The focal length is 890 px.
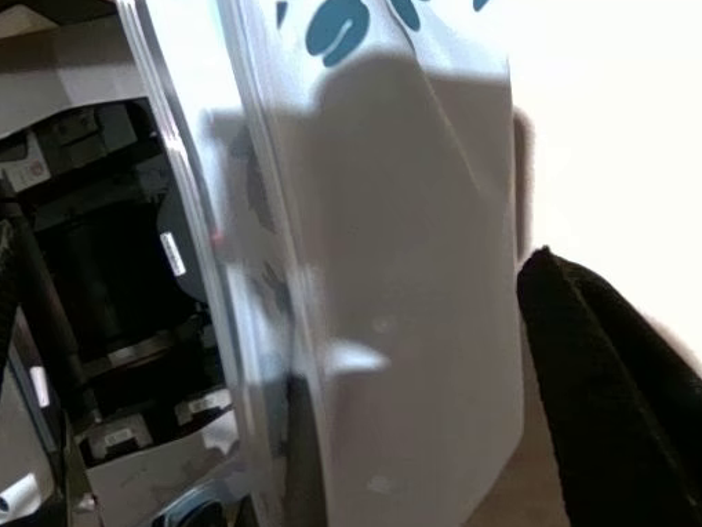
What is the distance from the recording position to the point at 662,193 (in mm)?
275

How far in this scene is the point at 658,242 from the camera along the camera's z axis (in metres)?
0.276

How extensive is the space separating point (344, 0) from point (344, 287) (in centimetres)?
4.7

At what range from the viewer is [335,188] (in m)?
0.150

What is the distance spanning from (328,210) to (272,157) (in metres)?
0.016

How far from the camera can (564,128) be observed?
275 mm

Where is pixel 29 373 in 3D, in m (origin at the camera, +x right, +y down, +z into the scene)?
(-0.160, 0.054, 0.425)

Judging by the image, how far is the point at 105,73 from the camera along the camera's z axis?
797 mm

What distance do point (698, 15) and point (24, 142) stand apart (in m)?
0.703

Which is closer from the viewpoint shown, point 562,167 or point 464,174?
point 464,174

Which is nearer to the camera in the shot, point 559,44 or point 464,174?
point 464,174

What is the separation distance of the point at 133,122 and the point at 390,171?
2.338 feet

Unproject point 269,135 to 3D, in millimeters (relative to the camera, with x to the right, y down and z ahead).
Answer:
(-13, -20, 138)

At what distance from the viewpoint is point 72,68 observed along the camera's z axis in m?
0.800

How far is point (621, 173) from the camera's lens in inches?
10.84

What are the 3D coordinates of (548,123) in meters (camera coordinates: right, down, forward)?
(0.056, -0.041, 0.276)

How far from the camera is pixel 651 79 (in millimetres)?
272

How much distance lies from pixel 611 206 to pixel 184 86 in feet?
0.569

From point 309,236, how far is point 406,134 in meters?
0.030

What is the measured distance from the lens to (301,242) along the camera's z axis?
0.476 feet
